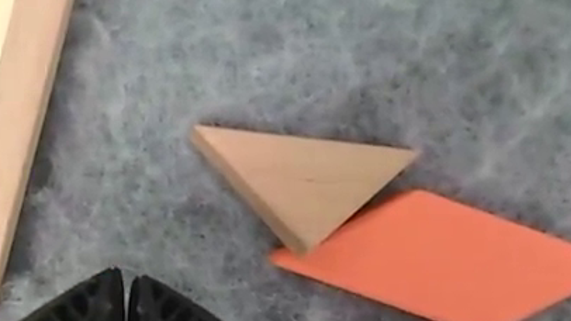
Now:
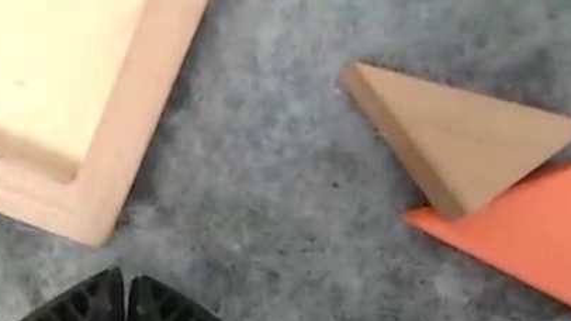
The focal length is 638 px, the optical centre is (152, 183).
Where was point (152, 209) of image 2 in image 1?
[30, 281]
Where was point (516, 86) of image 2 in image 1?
[350, 126]
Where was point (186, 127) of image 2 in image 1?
[52, 202]
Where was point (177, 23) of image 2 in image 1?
[24, 111]
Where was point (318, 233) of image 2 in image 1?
[193, 282]
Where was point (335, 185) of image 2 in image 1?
[201, 236]
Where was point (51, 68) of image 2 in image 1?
out of view
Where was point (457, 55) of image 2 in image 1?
[290, 105]
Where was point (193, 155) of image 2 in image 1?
[63, 227]
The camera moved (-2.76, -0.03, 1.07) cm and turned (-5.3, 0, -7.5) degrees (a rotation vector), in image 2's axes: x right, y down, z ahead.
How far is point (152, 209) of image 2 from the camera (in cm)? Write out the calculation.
In image 1: (30, 281)
Lens distortion: small
With the camera's turn undone = (30, 281) rotated by (5.3, 0, 7.5) degrees = (23, 205)
Shift in x = 23 - 152 = -129 px
Pixels from centre = 23 - 152 = -129 px
Depth = (focal length * move right - pixels from centre * move ahead) / shift = (638 * (-2.76) - (-129) * 1.07) / (-129) = (-1760.88 - (-138.03)) / (-129) = -1622.85 / (-129) = 12.6 cm
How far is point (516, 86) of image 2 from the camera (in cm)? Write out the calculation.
In image 1: (350, 126)
Lens distortion: small
With the camera's turn undone = (350, 126) rotated by (5.3, 0, 7.5) degrees = (362, 93)
Shift in x = 362 - 516 = -154 px
Pixels from centre = 362 - 152 = 210 px
Depth = (focal length * move right - pixels from centre * move ahead) / shift = (638 * (-2.76) - 210 * 1.07) / (-154) = (-1760.88 - 224.7) / (-154) = -1985.58 / (-154) = 12.9 cm
